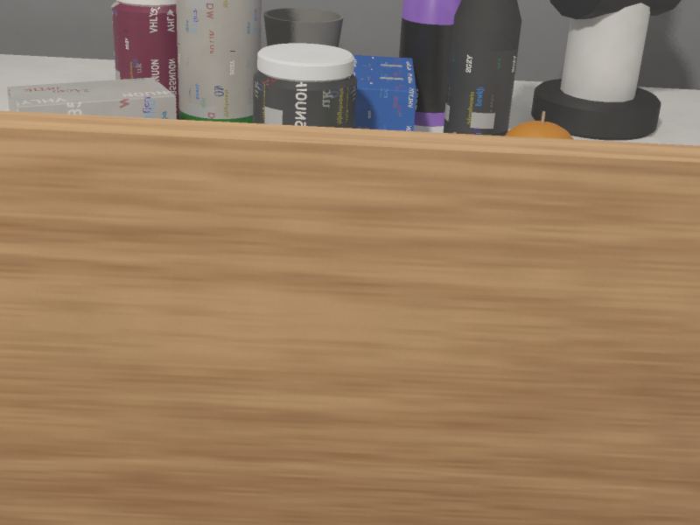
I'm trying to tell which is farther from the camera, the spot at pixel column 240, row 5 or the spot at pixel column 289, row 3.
the spot at pixel column 289, row 3
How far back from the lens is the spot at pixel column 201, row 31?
~81.3 centimetres
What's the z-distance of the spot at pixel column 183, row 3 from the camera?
~81.4 centimetres
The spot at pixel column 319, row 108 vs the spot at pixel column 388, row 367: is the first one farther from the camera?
yes
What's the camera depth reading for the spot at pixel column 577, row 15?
~95.9 centimetres
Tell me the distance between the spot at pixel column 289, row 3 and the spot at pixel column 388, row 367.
~104.6 centimetres
